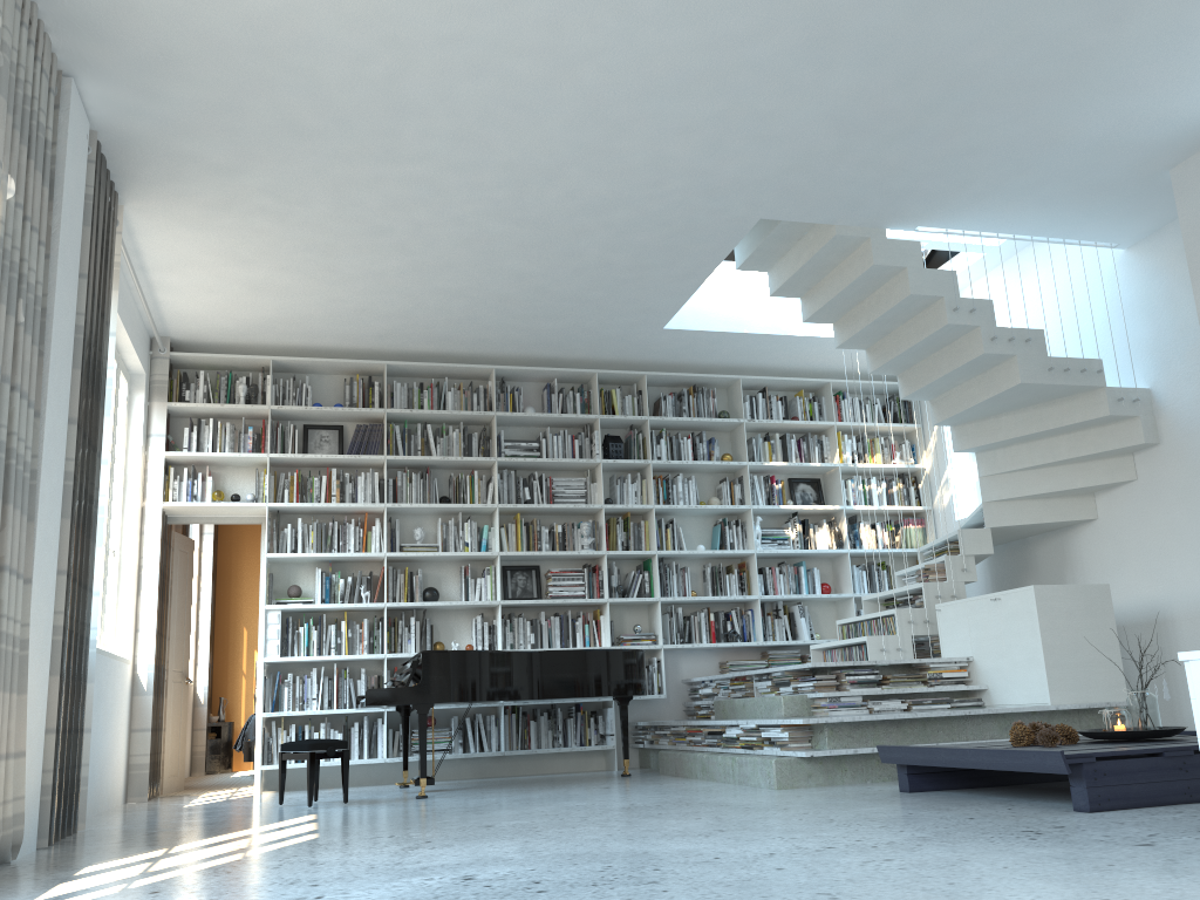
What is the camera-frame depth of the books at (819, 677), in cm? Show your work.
Edges: (797, 677), (836, 677)
Actual size across the view ≈ 23.8 cm
Apparent size = 836 - 797 = 39 px
Focal length ≈ 1040 px
Depth = focal length · actual size / apparent size = 1040 · 23.8 / 39 = 634.7 cm
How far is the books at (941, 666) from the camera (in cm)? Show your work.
Edges: (913, 666), (968, 665)
Actual size across the view ≈ 34.5 cm
Apparent size = √((968 - 913)² + (666 - 665)²) = 55 px
Depth = focal length · actual size / apparent size = 1040 · 34.5 / 55 = 652.4 cm
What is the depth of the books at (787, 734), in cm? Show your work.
Edges: (761, 734), (812, 734)
Actual size across the view ≈ 27.9 cm
Apparent size = 812 - 761 = 51 px
Depth = focal length · actual size / apparent size = 1040 · 27.9 / 51 = 568.9 cm
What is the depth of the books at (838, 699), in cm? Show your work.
Edges: (812, 700), (863, 700)
Actual size across the view ≈ 29.7 cm
Apparent size = 863 - 812 = 51 px
Depth = focal length · actual size / apparent size = 1040 · 29.7 / 51 = 605.6 cm
